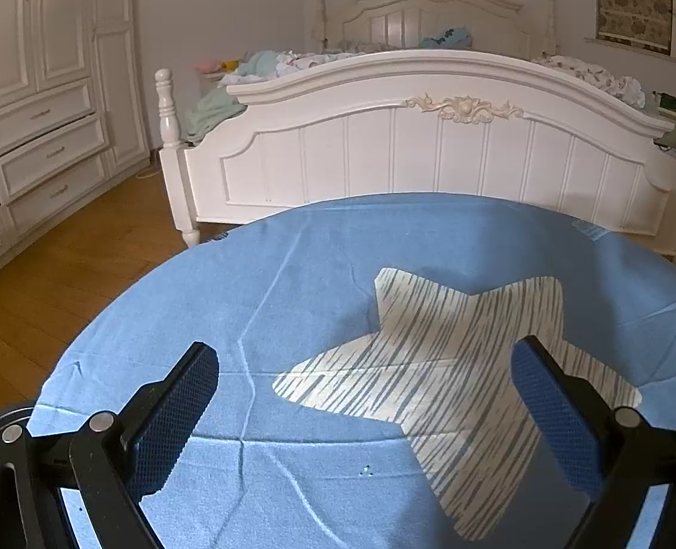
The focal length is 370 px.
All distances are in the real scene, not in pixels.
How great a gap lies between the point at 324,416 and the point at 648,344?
24.4 cm

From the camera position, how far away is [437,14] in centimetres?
229.8

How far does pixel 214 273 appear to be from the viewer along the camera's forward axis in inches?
11.83

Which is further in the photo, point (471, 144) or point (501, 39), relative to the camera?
point (501, 39)

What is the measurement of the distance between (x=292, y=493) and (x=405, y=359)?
4.39 inches

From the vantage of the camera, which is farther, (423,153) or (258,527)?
(423,153)

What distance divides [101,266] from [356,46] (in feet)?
7.83

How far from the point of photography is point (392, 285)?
0.950 ft

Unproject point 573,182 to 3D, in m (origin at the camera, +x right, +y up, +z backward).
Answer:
(0.715, 0.267, -0.930)

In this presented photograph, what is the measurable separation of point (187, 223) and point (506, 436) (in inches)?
51.55

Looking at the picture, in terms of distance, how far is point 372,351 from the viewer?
0.24m

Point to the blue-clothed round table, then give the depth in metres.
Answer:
(313, 273), 0.303 metres

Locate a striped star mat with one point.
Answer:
(463, 357)

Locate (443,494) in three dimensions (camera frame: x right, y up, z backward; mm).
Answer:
(48, -108, -150)

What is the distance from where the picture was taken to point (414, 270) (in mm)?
304

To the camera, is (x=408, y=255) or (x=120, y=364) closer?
(x=120, y=364)

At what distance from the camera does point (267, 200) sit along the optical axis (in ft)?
3.91

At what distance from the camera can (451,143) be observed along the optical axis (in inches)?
37.61

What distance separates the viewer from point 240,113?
3.358ft
